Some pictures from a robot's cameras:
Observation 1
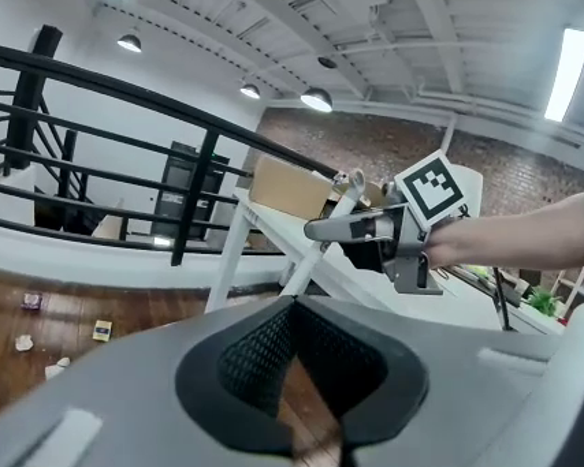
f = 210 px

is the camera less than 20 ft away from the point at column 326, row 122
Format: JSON {"value": true}
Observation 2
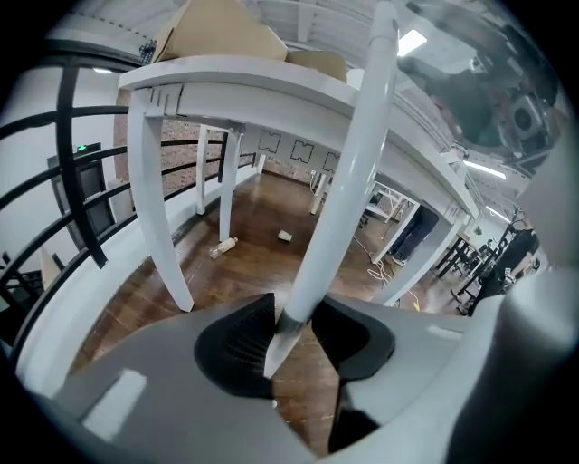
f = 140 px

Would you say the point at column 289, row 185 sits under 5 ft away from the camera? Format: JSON {"value": false}
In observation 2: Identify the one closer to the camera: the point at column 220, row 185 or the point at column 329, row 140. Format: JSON {"value": "point at column 329, row 140"}
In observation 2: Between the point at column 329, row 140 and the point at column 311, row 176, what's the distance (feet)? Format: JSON {"value_ft": 10.2}
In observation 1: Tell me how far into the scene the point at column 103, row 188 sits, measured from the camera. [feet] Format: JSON {"value_ft": 13.5}
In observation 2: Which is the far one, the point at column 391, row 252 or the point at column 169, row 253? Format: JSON {"value": "point at column 391, row 252"}
